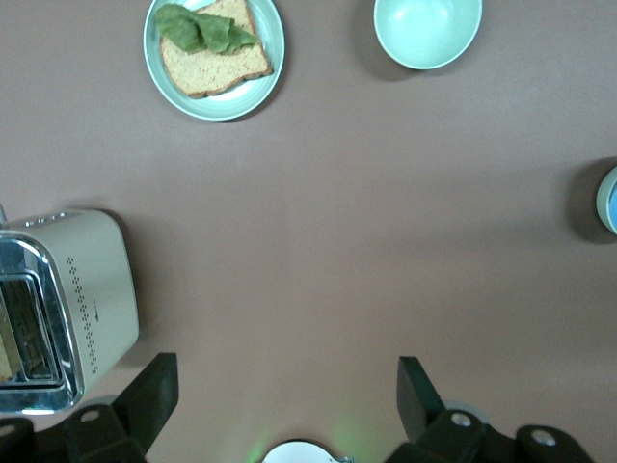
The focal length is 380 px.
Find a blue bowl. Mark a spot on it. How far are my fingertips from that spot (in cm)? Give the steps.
Where the fingertips would meet: pixel (288, 377), depth ≈ 16.4 cm
Blue bowl: pixel (422, 34), depth ≈ 51.5 cm
Ahead = object depth − fingertip depth = 51.5 − 16.4 = 35.1 cm
Right of the fingertips ≈ 16.5 cm
Down from the fingertips ≈ -34.2 cm
Distance = √(ahead² + right² + down²) = √(35.1² + 16.5² + (-34.2)²) = 51.7 cm
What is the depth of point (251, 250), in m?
0.61
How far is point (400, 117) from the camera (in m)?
0.56
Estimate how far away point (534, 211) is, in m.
0.58
